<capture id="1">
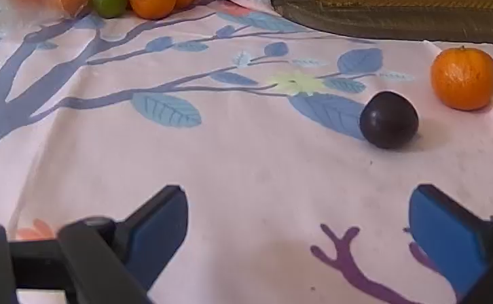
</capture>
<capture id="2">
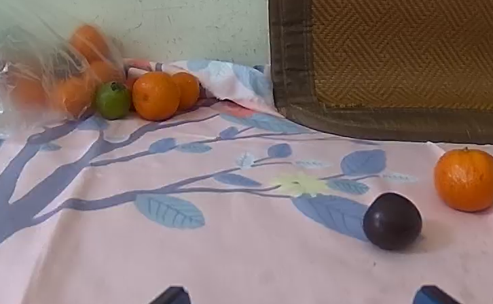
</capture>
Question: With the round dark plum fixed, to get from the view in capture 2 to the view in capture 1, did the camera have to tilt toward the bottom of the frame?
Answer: Yes

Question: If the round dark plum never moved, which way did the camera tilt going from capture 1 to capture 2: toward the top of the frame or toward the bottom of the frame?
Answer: Toward the top of the frame

